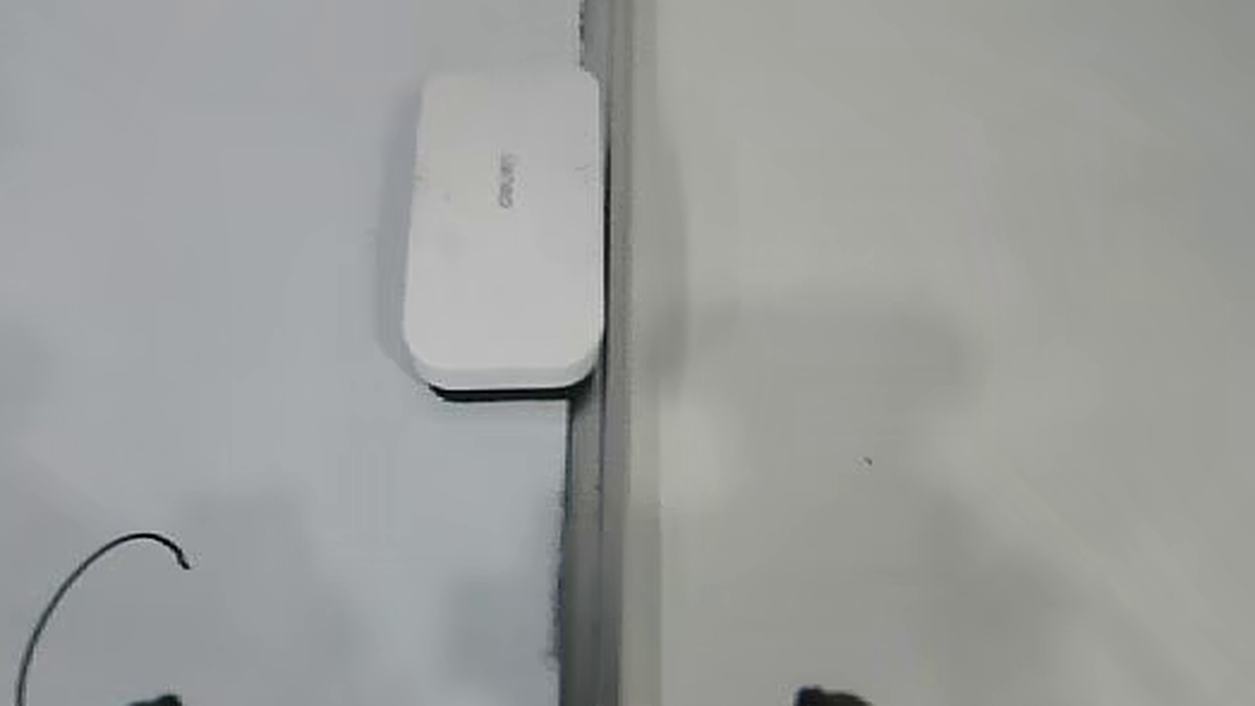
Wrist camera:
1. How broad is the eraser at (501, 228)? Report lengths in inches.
It's about 2.4in across.
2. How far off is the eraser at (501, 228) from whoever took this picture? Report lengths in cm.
36.0cm or so.
